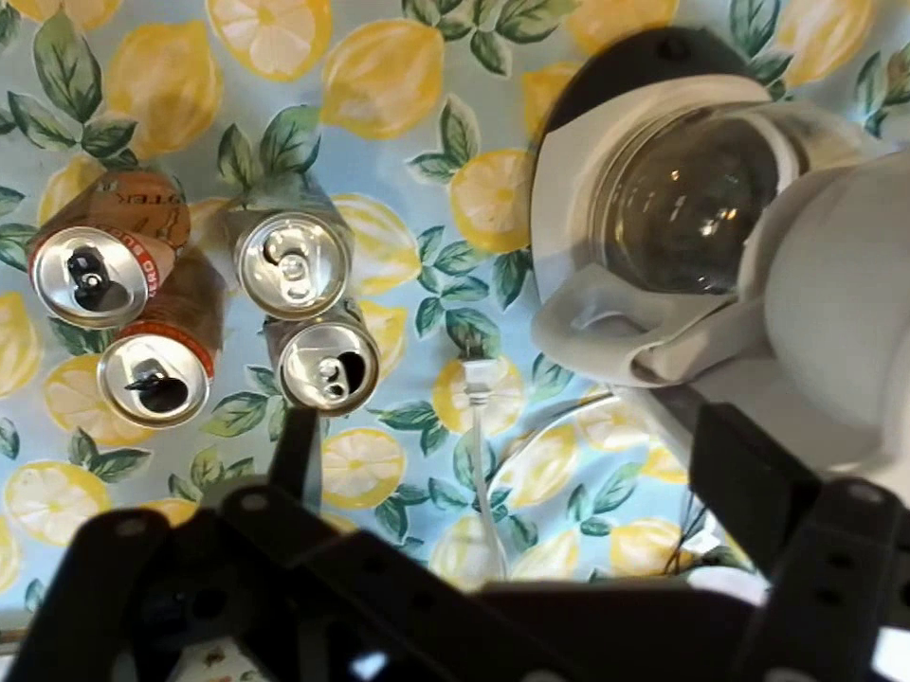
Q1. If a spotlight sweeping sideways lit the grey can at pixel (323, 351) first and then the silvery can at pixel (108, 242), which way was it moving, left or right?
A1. Left.

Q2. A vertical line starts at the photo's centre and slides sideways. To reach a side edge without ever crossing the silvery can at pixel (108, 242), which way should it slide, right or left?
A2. Right.

